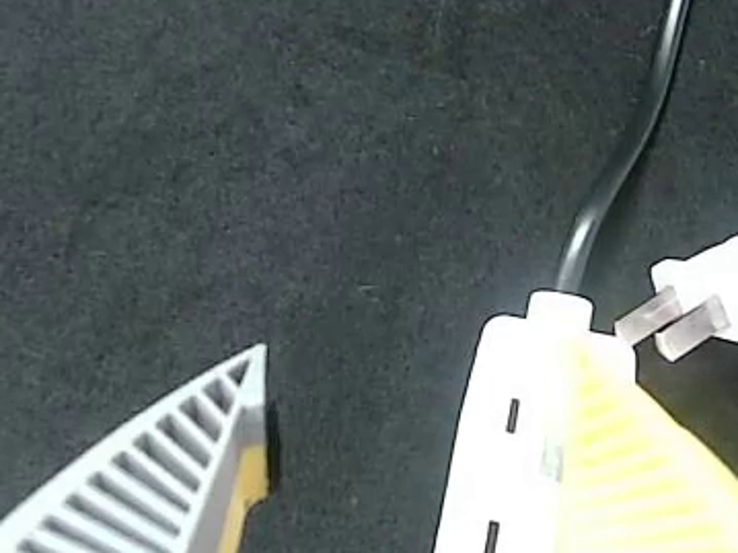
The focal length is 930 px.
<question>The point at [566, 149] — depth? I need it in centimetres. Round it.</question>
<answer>20</answer>
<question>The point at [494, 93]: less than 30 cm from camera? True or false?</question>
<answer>true</answer>
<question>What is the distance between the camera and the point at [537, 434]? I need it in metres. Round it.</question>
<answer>0.16</answer>
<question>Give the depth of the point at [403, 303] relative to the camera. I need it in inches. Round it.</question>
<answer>7</answer>
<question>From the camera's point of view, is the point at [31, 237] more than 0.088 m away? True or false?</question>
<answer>true</answer>
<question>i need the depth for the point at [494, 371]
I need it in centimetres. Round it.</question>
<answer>17</answer>
